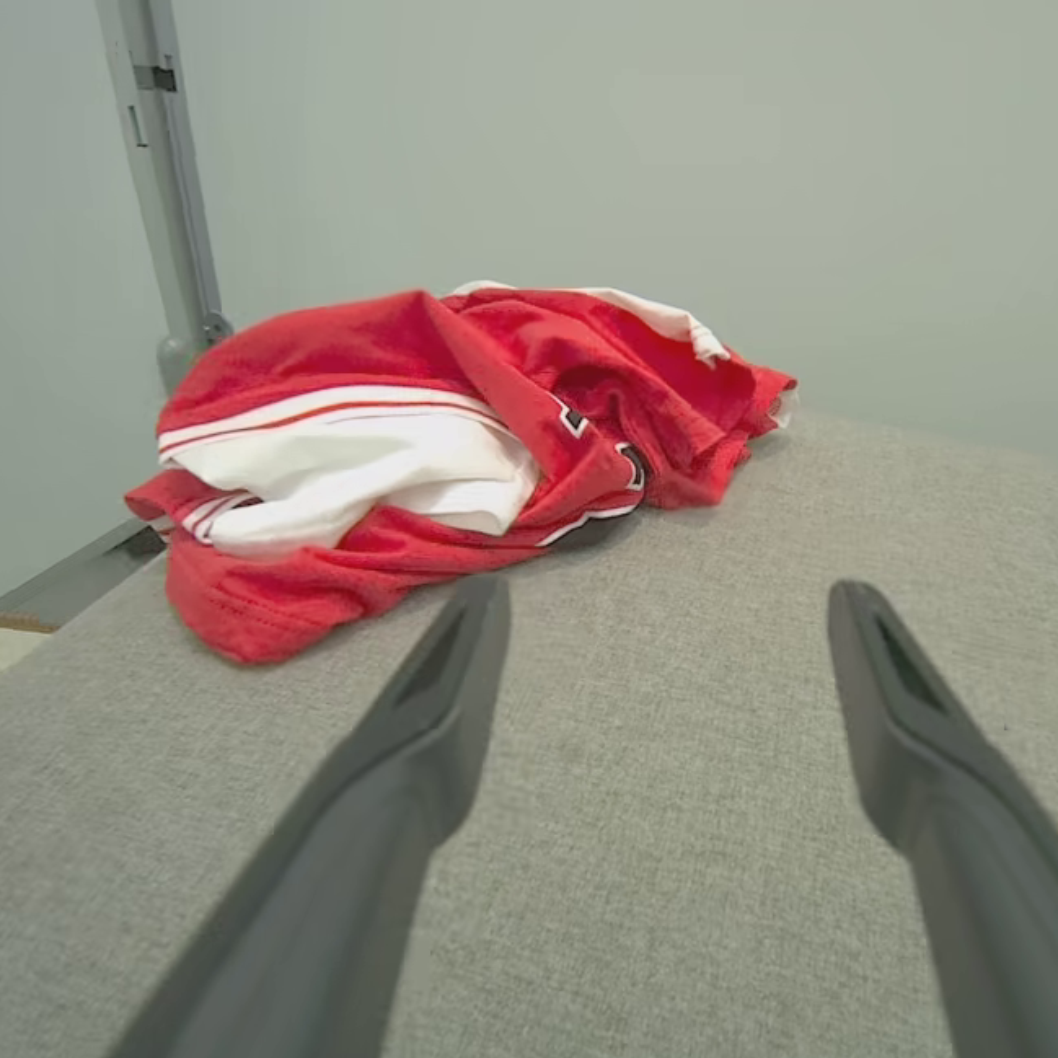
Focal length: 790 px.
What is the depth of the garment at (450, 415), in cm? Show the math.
True size ≈ 12.2 cm
Opposite edges: (406, 293), (504, 565)
Apparent size = sqrt((504 - 406)^2 + (565 - 293)^2) = 289 px
Depth = focal length * true size / apparent size = 790 * 12.2 / 289 = 33.3 cm
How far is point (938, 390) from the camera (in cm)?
76.6
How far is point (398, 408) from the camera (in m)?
0.32
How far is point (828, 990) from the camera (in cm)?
19.6
